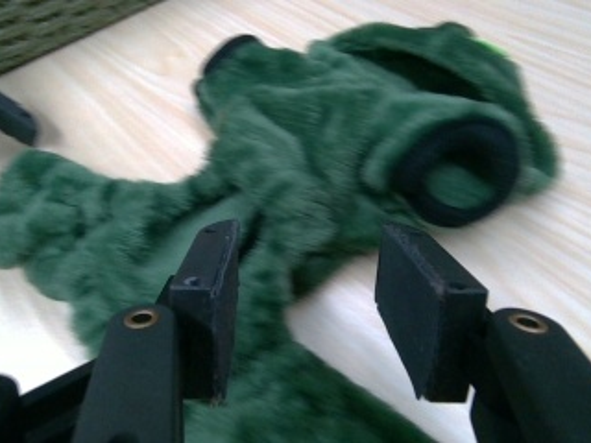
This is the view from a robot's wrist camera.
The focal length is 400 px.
### i need the depth for the fleece seen at (294,157)
~16.6 cm

### Ranking point (265,287) and point (176,67) by distance from the camera, which comes out farther?
Point (176,67)

### Compared with point (165,26), is point (113,264) farther from the camera?
No

### Find the depth of point (209,360).
~7.2 cm

### I'm wondering how far point (209,360) is from the fleece seen at (294,157).
~10.8 cm

### Depth-wise, which is further back, point (414,215) or point (331,80)?
Point (331,80)

